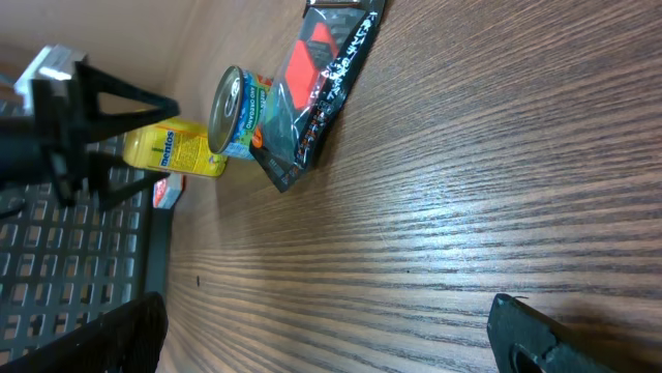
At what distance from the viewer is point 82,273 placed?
44.4cm

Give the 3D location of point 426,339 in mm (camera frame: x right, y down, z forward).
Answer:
(38, 59, 128)

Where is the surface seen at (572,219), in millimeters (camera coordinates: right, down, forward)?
(70, 10, 96)

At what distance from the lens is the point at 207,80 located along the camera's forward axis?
48.2 cm

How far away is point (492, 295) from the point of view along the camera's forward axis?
0.110 metres

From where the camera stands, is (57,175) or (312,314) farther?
(57,175)

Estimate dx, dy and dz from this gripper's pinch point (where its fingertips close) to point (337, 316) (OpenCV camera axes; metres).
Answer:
(0.005, 0.032, 0.077)

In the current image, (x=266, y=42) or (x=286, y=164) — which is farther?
(x=266, y=42)

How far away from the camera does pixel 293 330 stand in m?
0.203

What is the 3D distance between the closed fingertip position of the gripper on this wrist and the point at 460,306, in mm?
54

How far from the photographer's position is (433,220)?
0.134 metres

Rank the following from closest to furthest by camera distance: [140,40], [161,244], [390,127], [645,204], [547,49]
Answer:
[645,204] < [547,49] < [390,127] < [161,244] < [140,40]

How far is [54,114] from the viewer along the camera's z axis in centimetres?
24.5

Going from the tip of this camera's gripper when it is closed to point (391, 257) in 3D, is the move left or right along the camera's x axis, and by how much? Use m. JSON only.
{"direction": "right", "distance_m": 0.028}

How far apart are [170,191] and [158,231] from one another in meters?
0.082

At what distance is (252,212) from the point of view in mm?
279

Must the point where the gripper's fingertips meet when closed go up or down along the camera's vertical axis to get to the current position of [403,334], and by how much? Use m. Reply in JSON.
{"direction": "down", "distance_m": 0.026}

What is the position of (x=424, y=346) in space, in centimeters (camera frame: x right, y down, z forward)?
(3.7, 6.2, 12.8)

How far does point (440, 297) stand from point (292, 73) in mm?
156

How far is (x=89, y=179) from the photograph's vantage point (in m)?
0.327

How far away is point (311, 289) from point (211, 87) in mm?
361

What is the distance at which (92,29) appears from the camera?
76.1 cm

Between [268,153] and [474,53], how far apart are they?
0.140 m

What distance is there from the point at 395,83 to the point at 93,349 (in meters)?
0.151

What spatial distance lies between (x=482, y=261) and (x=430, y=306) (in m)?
0.028

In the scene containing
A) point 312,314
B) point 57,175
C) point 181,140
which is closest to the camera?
point 312,314

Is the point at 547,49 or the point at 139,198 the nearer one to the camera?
the point at 547,49
